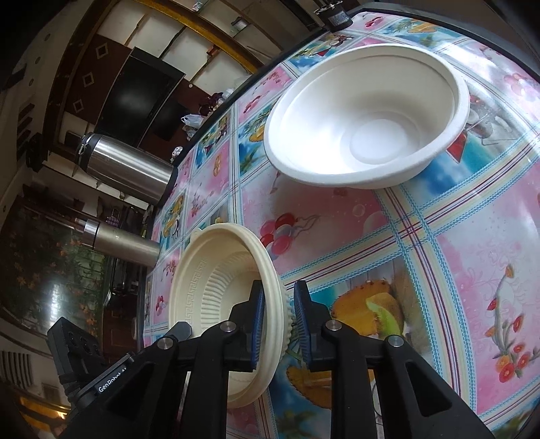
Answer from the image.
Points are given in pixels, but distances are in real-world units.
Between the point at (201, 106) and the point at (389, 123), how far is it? about 231.0 centimetres
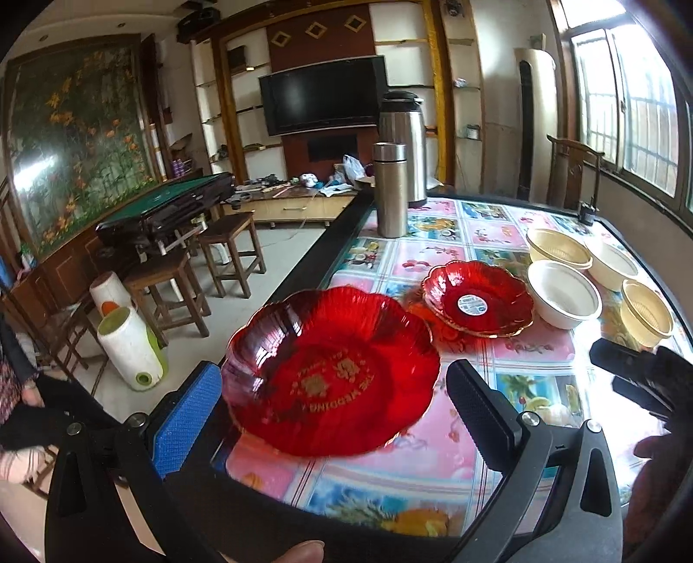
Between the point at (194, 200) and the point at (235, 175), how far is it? about 147.4 centimetres
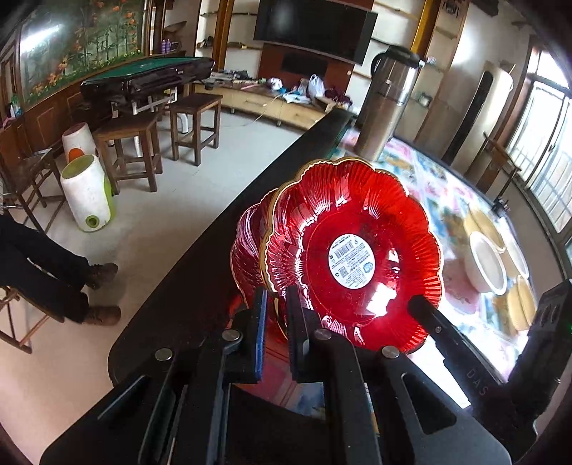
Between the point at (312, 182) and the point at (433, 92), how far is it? about 245.4 centimetres
